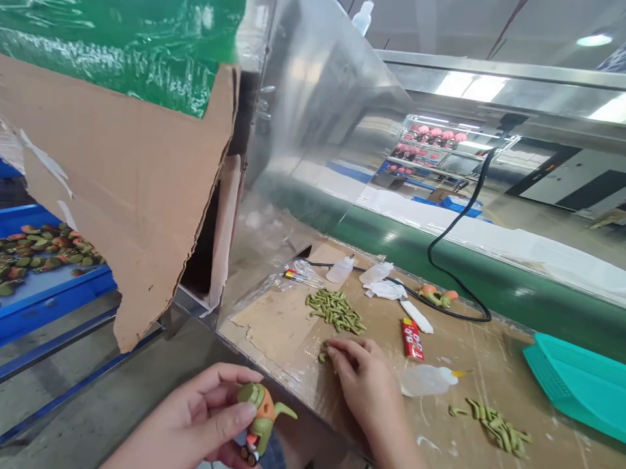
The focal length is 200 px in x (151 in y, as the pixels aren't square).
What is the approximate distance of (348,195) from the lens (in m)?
1.03

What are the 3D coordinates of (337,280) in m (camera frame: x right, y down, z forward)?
(0.051, 0.133, 0.467)

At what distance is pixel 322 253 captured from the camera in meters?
0.55

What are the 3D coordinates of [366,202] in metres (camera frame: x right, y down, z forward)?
(0.244, -0.199, 1.017)

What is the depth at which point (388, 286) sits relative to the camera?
492mm

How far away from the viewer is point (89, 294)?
38.6cm

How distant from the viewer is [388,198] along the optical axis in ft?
3.69

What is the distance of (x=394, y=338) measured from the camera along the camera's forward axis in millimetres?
397

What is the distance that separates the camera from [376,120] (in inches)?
21.73

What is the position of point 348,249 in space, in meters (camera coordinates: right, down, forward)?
(0.095, 0.053, 0.600)

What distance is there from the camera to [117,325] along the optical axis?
64.9cm

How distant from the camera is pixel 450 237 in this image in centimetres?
97.7

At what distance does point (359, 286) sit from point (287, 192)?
0.36m
